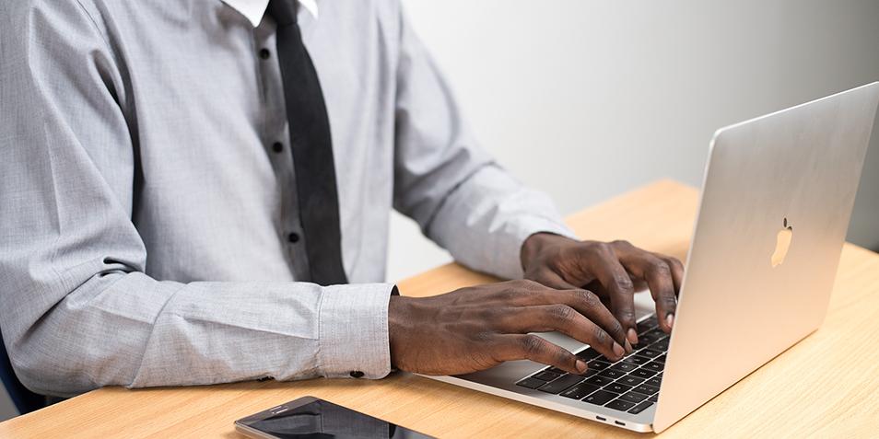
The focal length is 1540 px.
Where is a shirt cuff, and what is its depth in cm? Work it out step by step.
Location: (355, 330)
Edges: (352, 376), (357, 283)
Size in the image = sqrt((357 - 352)^2 + (376 - 283)^2) = 93 px
Actual size: about 7.0 cm
Distance from the camera = focal length * actual size / size in the image = 1540 * 7.0 / 93 = 115.9 cm
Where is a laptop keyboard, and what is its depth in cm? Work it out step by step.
Location: (612, 375)
Edges: (518, 385), (663, 361)
Size in the image = sqrt((663 - 518)^2 + (385 - 361)^2) = 147 px
Actual size: about 10.9 cm
Distance from the camera = focal length * actual size / size in the image = 1540 * 10.9 / 147 = 114.2 cm
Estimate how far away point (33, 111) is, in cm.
118.4
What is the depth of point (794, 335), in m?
1.21
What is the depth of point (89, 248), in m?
1.19
